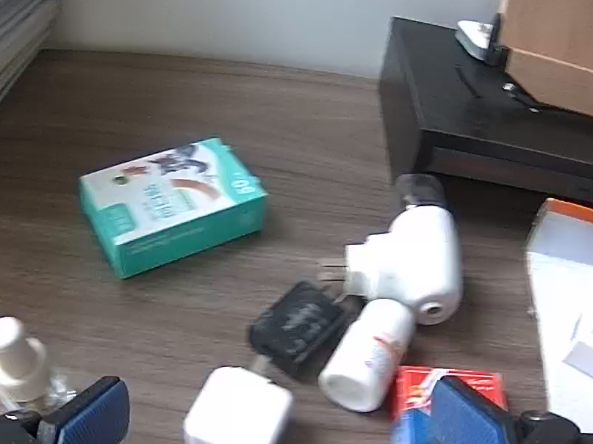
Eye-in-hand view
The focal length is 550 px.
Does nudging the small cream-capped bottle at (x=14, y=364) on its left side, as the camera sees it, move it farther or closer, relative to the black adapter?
closer

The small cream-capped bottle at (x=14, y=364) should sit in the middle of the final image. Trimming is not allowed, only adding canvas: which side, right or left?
left

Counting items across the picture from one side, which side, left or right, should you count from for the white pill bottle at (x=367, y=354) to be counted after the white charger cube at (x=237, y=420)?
left

